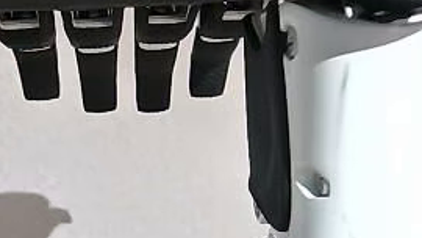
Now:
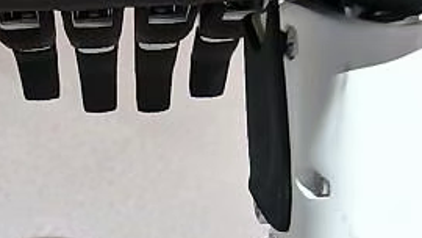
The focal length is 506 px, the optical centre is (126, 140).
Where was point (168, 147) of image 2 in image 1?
[187, 129]
